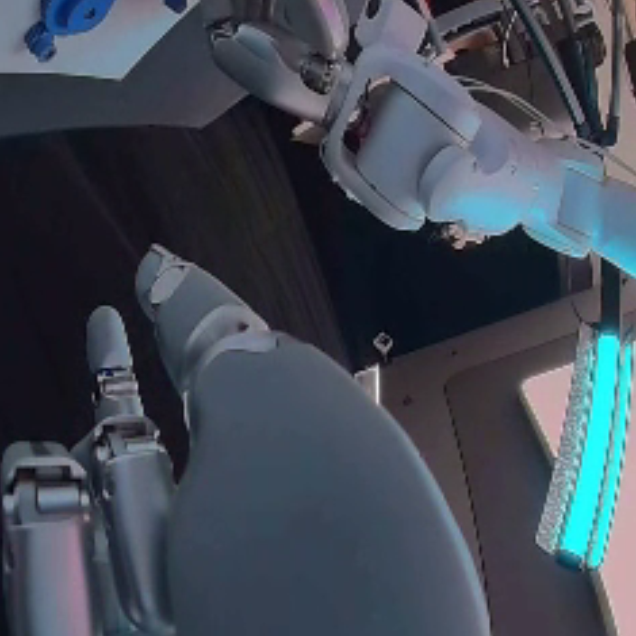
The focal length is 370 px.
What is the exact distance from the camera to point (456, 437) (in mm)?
2461

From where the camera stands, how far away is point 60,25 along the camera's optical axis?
0.639 feet

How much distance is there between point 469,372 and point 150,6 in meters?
2.814

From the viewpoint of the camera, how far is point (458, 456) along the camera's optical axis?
236.4 centimetres

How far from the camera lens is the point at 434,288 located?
286.9 centimetres

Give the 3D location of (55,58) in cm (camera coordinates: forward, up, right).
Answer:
(24.1, 20.0, -20.7)

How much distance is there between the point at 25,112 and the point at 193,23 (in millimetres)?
200

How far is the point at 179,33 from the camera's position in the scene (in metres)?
0.365

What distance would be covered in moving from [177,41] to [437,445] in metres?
2.500

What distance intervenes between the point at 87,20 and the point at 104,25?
0.201ft

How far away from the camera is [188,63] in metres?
0.449

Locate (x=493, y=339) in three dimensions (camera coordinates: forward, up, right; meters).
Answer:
(2.805, -0.086, 1.385)

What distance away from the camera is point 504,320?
2867 millimetres

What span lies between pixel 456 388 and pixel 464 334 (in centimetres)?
43.8

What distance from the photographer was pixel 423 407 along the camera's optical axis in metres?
2.712

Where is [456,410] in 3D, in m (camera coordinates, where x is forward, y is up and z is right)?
(2.578, -0.482, 1.008)

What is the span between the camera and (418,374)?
2.920 m
